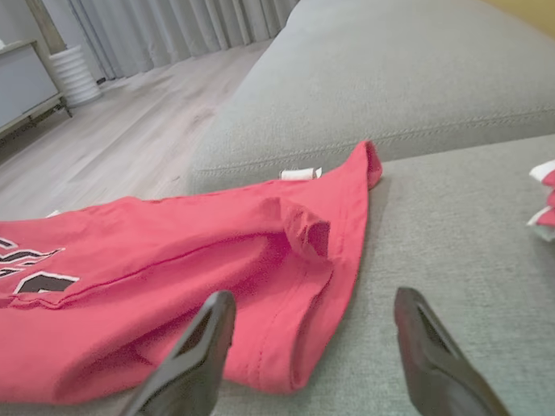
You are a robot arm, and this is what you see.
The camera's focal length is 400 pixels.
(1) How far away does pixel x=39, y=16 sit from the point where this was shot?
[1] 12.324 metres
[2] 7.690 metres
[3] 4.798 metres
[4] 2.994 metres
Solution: [4] 2.994 metres
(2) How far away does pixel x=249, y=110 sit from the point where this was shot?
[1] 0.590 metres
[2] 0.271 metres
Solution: [1] 0.590 metres
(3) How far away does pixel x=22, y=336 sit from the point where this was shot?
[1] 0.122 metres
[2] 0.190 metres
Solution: [2] 0.190 metres
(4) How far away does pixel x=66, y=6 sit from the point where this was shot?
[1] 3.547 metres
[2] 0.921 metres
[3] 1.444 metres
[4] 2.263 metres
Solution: [1] 3.547 metres
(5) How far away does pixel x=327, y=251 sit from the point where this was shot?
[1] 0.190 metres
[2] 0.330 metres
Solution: [1] 0.190 metres
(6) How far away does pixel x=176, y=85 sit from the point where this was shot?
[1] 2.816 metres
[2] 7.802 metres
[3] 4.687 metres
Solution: [1] 2.816 metres
